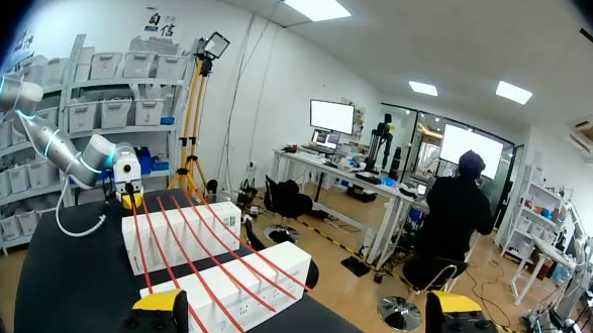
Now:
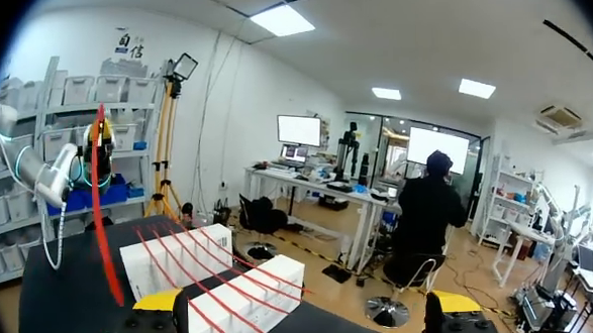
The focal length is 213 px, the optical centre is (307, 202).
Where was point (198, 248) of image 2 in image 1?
[202, 225]
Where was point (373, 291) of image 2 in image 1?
[389, 289]
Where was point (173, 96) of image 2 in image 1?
[203, 74]
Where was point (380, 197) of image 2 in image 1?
[408, 192]
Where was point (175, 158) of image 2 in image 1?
[203, 135]
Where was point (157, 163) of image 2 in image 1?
[183, 139]
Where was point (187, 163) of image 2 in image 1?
[215, 141]
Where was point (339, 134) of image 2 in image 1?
[373, 125]
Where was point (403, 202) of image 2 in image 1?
[431, 201]
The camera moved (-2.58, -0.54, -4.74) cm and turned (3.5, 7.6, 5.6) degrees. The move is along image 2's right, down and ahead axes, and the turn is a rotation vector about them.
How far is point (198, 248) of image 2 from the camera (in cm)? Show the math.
Same point in image 1: (202, 225)
Lens distortion: too large to triangulate
Depth ≈ 42.7 cm
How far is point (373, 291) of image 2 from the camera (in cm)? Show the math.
Same point in image 1: (389, 289)
Lens distortion: too large to triangulate
Depth ≈ 170.6 cm
